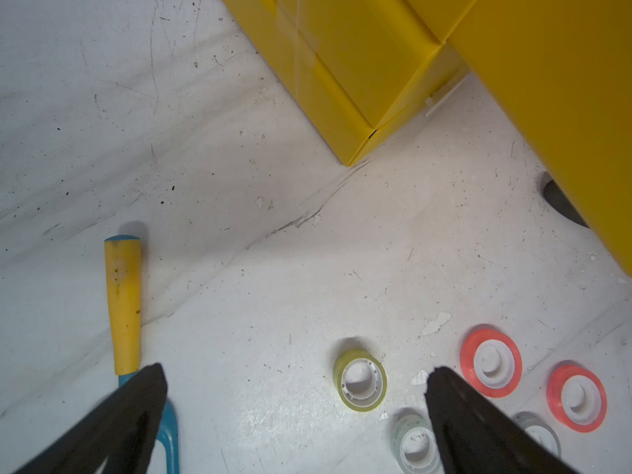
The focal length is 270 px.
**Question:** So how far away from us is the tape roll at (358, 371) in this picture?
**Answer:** 244 millimetres

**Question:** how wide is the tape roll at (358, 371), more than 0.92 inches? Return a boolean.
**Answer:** true

